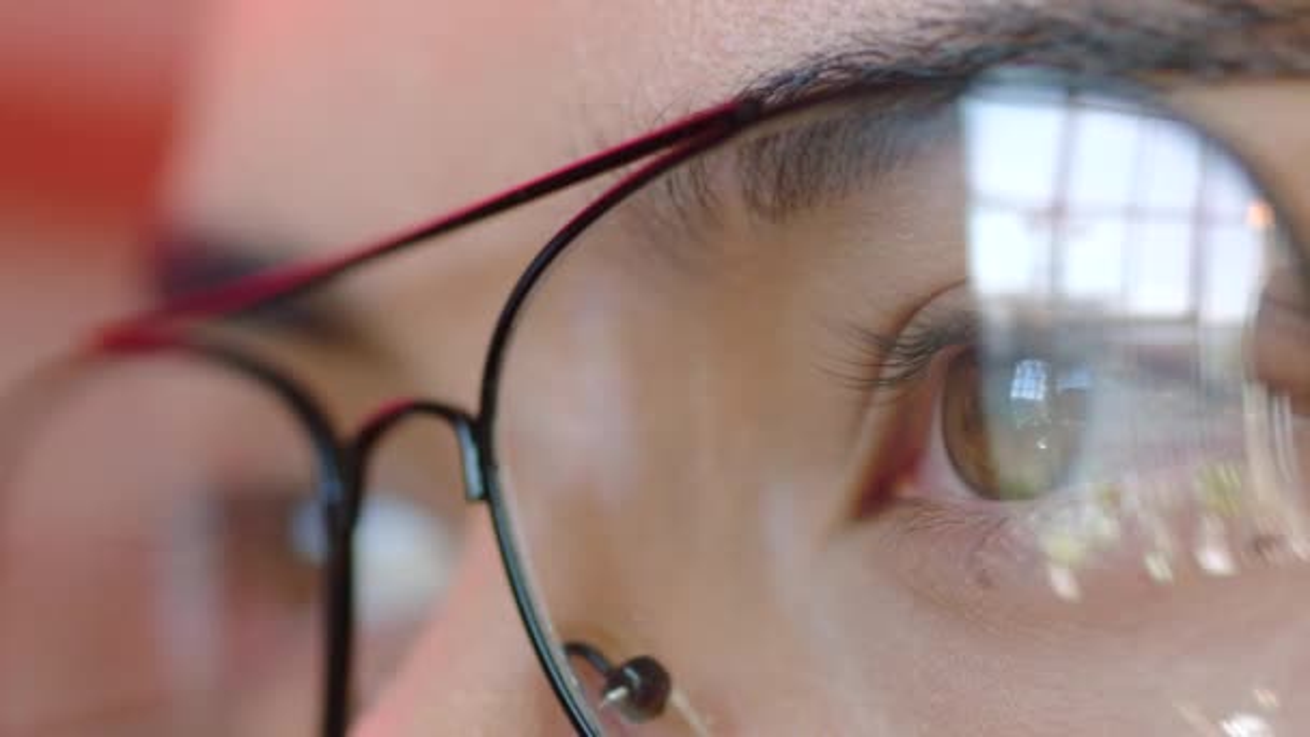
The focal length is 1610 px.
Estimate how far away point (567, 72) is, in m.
0.118
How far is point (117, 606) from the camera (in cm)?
20.1
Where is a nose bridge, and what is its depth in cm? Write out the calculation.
Location: (412, 414)
Edge pixels: (352, 451), (477, 438)
Size in the image = sqrt((477 - 352)^2 + (451 - 438)^2) = 126 px
Physical size: about 1.0 cm
Distance from the camera = focal length * physical size / size in the image = 1610 * 1.0 / 126 = 12.8 cm
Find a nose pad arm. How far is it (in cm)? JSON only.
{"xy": [628, 682], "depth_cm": 11.5}
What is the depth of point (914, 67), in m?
0.102
